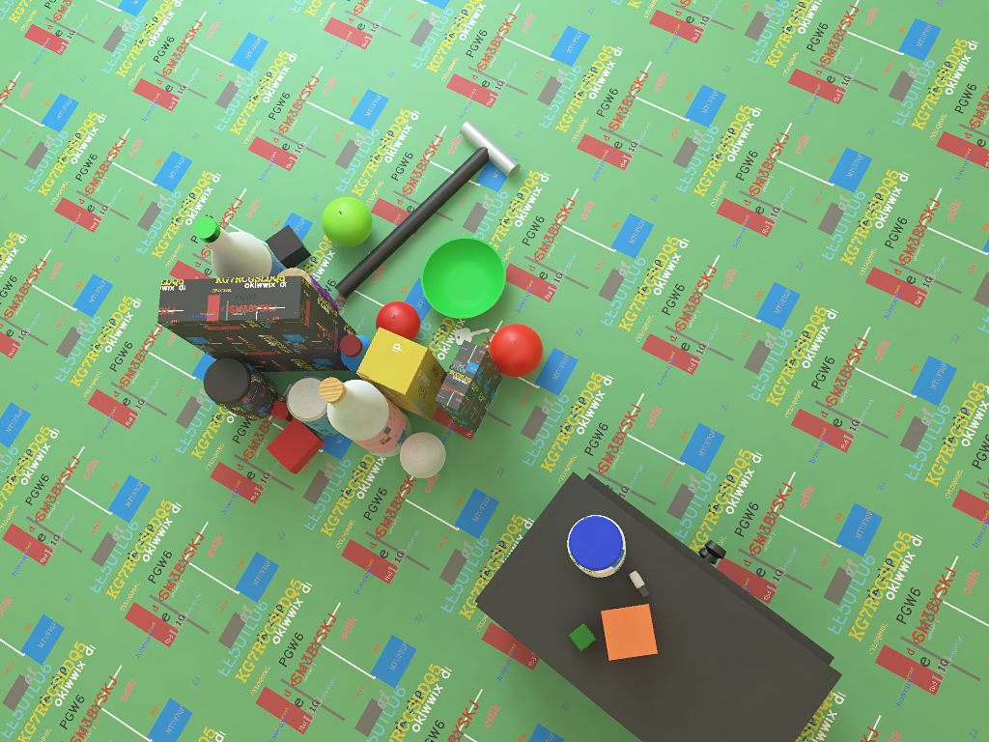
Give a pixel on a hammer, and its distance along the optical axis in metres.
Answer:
(433, 203), 1.617 metres

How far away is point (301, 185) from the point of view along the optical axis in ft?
5.511

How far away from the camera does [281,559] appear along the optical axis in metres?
1.543

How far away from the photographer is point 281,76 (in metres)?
1.730

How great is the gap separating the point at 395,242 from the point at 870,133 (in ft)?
2.419

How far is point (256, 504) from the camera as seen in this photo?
1567 millimetres

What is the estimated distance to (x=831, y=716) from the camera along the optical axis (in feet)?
4.591

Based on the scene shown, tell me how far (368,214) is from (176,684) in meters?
0.750

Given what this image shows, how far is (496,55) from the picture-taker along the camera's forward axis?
1.689 m

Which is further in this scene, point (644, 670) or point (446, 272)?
point (446, 272)

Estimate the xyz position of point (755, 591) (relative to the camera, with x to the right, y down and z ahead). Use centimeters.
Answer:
(36.1, 30.5, 144.8)

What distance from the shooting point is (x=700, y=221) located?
1.581 m

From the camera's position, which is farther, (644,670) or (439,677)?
(439,677)

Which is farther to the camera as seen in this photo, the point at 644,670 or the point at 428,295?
the point at 428,295

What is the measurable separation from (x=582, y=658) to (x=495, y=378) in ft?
1.519

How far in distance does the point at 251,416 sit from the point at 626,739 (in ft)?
2.323

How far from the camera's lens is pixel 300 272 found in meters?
1.494

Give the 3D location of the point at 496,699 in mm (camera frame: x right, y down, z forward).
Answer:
(3, 458, 1459)
